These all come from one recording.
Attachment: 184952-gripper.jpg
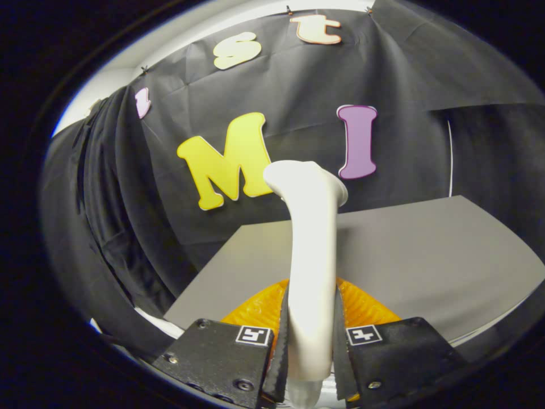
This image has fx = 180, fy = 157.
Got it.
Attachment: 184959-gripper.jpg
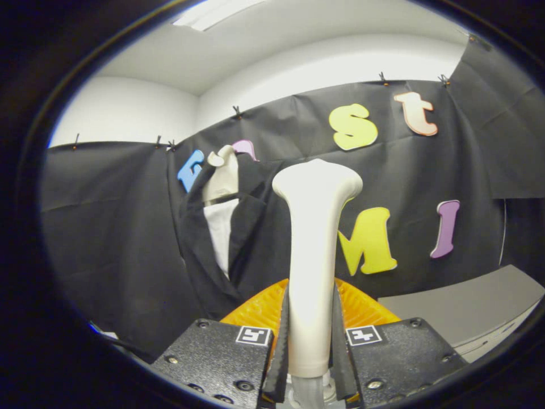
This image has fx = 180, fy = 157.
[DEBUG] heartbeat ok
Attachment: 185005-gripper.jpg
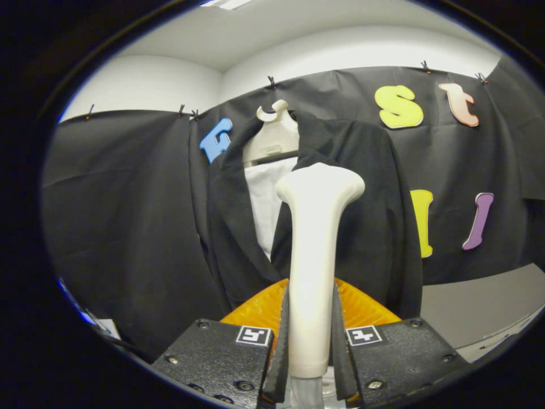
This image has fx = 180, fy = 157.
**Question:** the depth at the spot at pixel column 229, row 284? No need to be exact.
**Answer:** About 15 inches

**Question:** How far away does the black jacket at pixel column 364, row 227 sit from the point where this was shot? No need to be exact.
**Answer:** About 9 inches

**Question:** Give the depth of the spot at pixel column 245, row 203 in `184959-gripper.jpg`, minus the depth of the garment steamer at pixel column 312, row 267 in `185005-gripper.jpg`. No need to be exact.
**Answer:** 9 inches

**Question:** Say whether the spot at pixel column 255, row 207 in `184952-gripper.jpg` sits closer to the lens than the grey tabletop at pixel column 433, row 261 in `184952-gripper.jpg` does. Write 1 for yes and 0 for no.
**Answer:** 0

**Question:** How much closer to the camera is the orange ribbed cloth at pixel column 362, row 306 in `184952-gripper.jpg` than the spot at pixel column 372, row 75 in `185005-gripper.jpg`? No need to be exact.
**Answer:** 18 inches

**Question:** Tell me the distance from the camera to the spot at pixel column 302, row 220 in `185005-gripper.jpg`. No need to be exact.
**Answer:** About 5 inches

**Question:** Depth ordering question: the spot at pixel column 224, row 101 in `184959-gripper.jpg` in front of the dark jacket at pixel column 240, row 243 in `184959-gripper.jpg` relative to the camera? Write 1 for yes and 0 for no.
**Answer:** 0

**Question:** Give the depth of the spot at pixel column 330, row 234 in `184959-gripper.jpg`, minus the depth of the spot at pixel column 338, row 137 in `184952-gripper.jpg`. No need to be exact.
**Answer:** -15 inches

